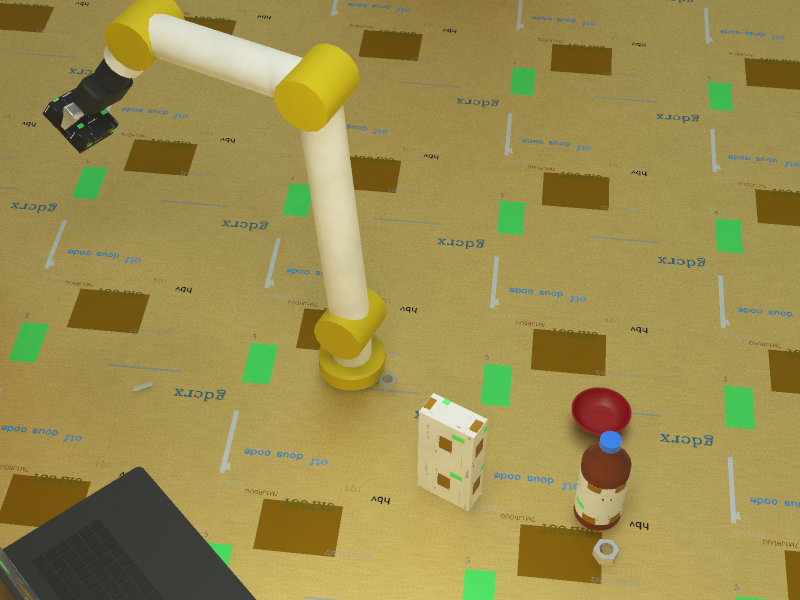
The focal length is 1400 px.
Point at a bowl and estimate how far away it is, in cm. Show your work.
Pixel: (601, 411)
Edge pixels: (572, 415), (629, 406)
Size in the image = √((629 − 572)² + (415 − 406)²) = 58 px
Physical size ≈ 9.1 cm
Distance from the camera = focal length × physical size / size in the image = 1400 × 9.1 / 58 = 219.7 cm
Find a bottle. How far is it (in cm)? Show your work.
Pixel: (602, 483)
Edge pixels: (579, 475), (626, 485)
Size in the image = √((626 − 579)² + (485 − 475)²) = 48 px
Physical size ≈ 6.7 cm
Distance from the camera = focal length × physical size / size in the image = 1400 × 6.7 / 48 = 195.4 cm
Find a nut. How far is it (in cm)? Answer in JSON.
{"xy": [607, 546], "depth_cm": 202.4}
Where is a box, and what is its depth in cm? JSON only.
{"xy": [82, 127], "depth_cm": 212.8}
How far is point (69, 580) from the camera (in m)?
1.977
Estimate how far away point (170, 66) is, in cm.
276.9
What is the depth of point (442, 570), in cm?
200.5
